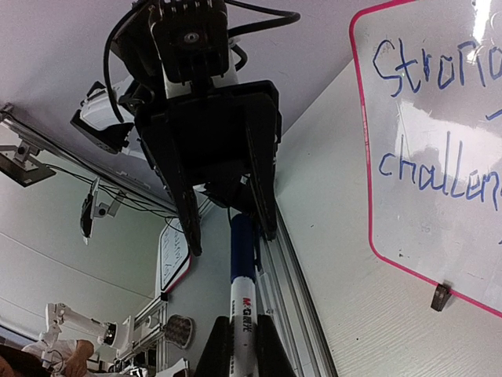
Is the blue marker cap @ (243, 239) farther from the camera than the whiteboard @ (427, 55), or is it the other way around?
The whiteboard
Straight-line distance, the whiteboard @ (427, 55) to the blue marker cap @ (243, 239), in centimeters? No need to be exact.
22 centimeters
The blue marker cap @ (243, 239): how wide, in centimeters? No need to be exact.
1 centimeter
